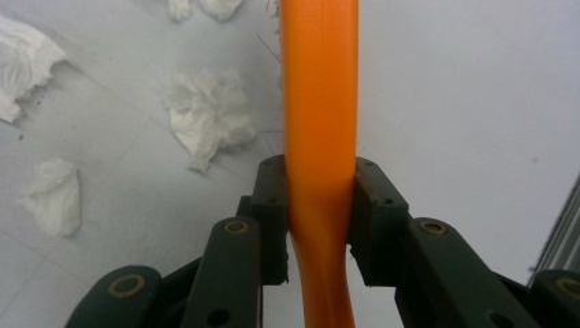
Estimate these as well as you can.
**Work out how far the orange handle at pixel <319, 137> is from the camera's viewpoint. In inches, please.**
3.4 inches

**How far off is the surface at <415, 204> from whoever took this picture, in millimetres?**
184 millimetres

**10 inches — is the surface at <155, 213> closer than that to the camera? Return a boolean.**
true

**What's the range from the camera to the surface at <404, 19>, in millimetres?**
194 millimetres

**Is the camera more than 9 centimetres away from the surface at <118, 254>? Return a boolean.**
true

